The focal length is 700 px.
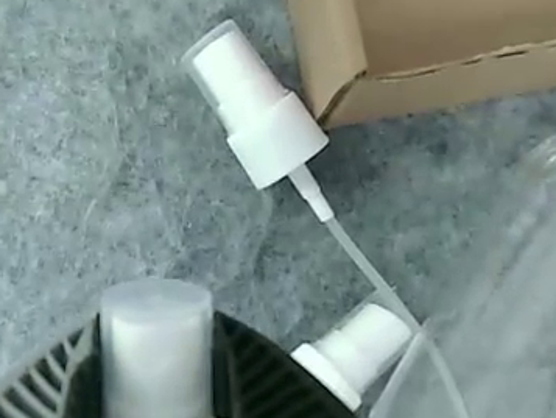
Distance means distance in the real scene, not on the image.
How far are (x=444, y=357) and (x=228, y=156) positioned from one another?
0.09 meters

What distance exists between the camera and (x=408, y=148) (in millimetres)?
227

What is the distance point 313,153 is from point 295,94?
0.071 ft

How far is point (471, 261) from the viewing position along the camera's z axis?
22.0cm

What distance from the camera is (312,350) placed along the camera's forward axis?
21.1 cm

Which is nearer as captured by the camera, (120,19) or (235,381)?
(235,381)

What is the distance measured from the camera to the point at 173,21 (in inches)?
8.85

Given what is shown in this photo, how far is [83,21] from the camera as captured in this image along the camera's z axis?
0.22 metres

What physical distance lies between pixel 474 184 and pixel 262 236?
6.7cm

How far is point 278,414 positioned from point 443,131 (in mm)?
146

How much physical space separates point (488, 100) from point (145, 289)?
0.14m

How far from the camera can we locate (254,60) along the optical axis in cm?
21.6

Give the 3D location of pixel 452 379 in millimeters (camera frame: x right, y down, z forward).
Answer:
(52, 51, 215)

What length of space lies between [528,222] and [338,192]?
0.188ft

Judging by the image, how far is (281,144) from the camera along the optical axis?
20.4 centimetres

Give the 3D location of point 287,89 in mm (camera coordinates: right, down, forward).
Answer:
(3, -37, 222)

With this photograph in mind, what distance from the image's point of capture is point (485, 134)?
0.751ft

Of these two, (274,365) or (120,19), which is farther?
(120,19)

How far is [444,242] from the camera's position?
8.71 inches

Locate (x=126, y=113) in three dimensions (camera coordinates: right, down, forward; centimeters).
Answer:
(-4.7, -3.0, 21.9)

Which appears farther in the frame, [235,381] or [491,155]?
[491,155]
